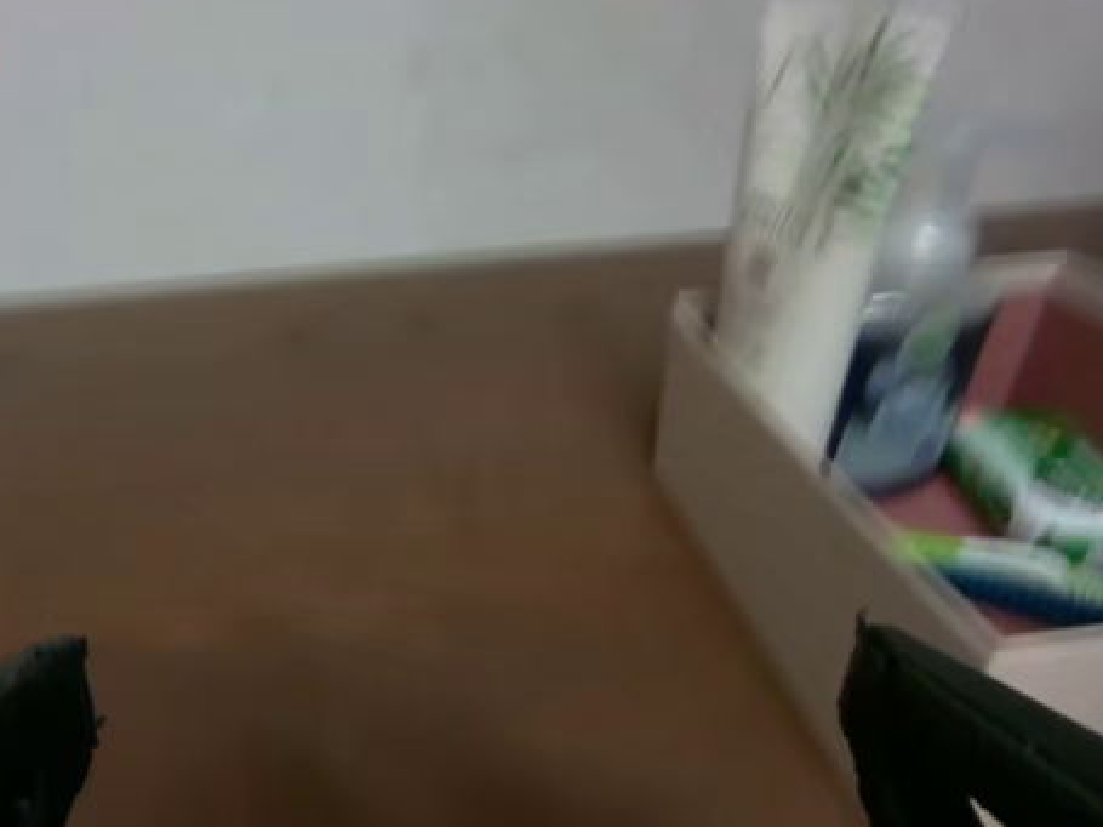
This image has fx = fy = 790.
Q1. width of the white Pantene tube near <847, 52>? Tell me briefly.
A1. About 4.9 centimetres across.

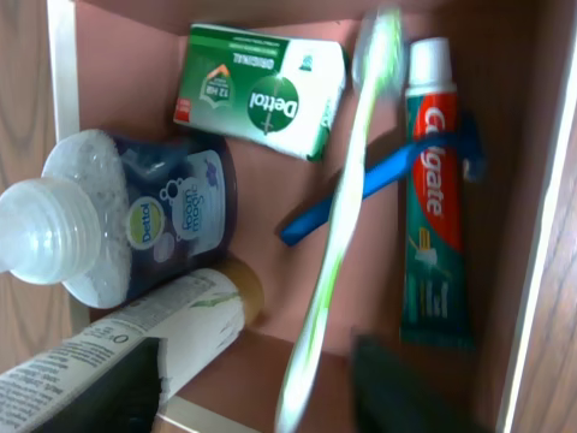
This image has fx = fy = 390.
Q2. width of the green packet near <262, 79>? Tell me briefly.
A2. About 5.1 centimetres across.

